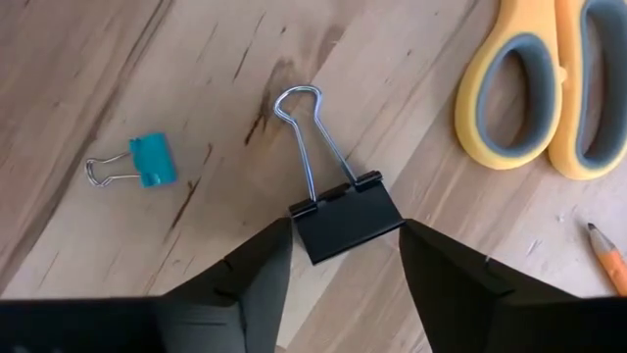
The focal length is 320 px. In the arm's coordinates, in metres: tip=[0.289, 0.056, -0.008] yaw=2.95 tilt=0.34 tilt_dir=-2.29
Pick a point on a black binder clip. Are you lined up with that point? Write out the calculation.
Black binder clip: at (349, 225)
Spot straight below the gripper: (350, 230)
Error right in the image: about -0.003 m
Error up in the image: about 0.003 m
Image right, in the arm's axes = (cos(yaw), sin(yaw)) = (cos(2.95), sin(2.95)) = (-0.982, 0.190)
Image up, in the arm's axes = (-sin(yaw), cos(yaw)) = (-0.190, -0.982)
Move = error right * image right + error up * image up = -0.003 * (-0.982, 0.190) + 0.003 * (-0.190, -0.982) = (0.002, -0.004) m
Target = tip + move = (0.289, 0.056) + (0.002, -0.004) = (0.291, 0.052) m
Distance to move = sqrt(0.002^2 + (-0.004)^2) = 0.004 m
Lined up (within 0.02 m)? 0.004 < 0.02, so yes
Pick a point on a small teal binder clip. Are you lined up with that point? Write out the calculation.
Small teal binder clip: at (137, 168)
Spot straight below the gripper: (350, 230)
Error right in the image: about -0.068 m
Error up in the image: about 0.021 m
Image right, in the arm's axes = (cos(yaw), sin(yaw)) = (cos(2.95), sin(2.95)) = (-0.982, 0.190)
Image up, in the arm's axes = (-sin(yaw), cos(yaw)) = (-0.190, -0.982)
Move = error right * image right + error up * image up = -0.068 * (-0.982, 0.190) + 0.021 * (-0.190, -0.982) = (0.063, -0.034) m
Target = tip + move = (0.289, 0.056) + (0.063, -0.034) = (0.352, 0.022) m
Distance to move = sqrt(0.063^2 + (-0.034)^2) = 0.072 m
Lined up (within 0.02 m)? 0.072 >= 0.02, so no
